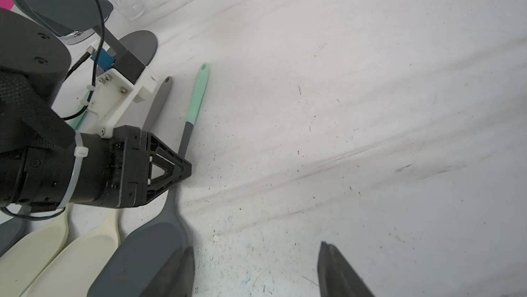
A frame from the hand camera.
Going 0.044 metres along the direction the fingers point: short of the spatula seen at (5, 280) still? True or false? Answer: true
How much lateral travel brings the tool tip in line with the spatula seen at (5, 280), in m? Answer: From here, 0.290 metres to the left.
